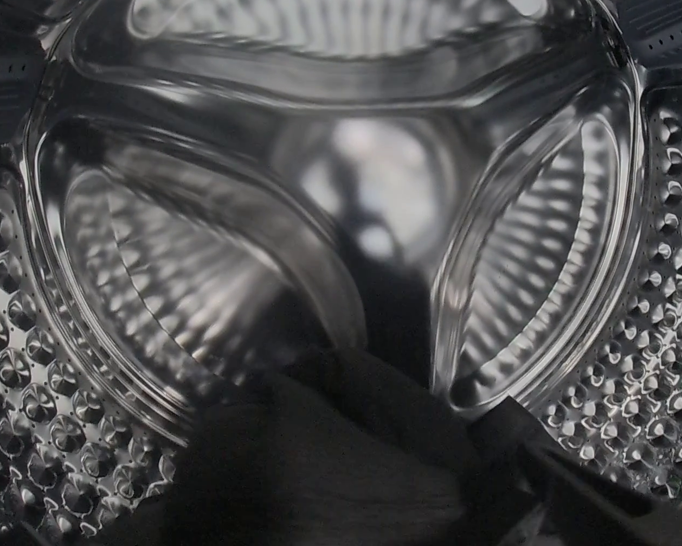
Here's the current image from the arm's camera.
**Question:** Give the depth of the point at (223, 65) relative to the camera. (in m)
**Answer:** 0.130m, roughly.

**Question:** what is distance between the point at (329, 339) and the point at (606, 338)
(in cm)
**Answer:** Approximately 24.7cm.

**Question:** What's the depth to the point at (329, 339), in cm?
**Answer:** The depth is 17.4cm.

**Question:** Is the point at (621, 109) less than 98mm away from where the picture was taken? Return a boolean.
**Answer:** false

